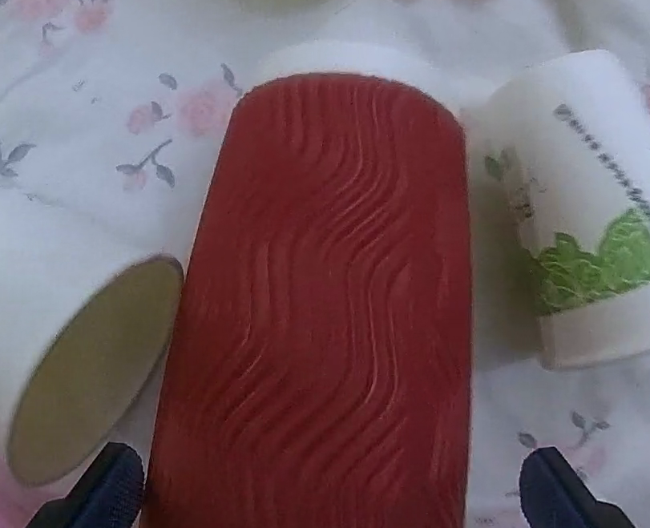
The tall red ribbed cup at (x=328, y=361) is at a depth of 8.5 centimetres.
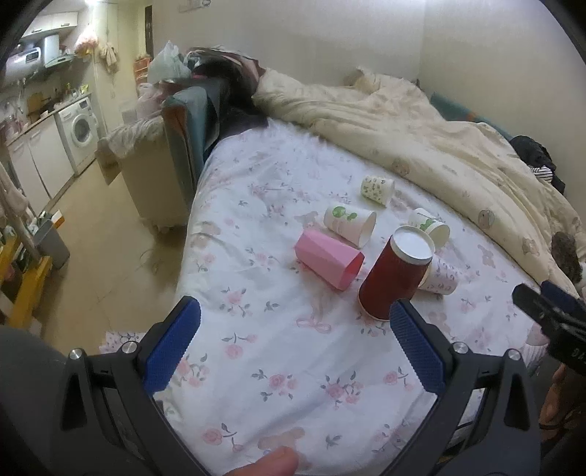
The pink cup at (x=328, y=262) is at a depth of 31.2 centimetres.
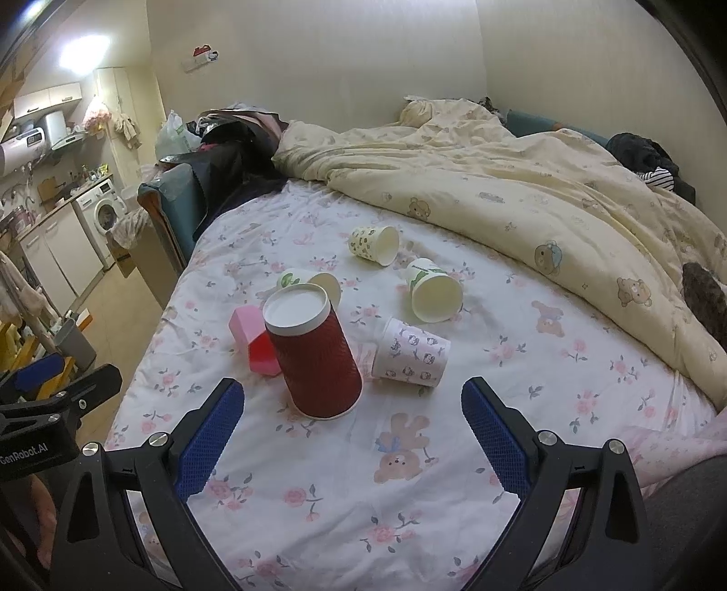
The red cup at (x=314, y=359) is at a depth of 23.5 centimetres.
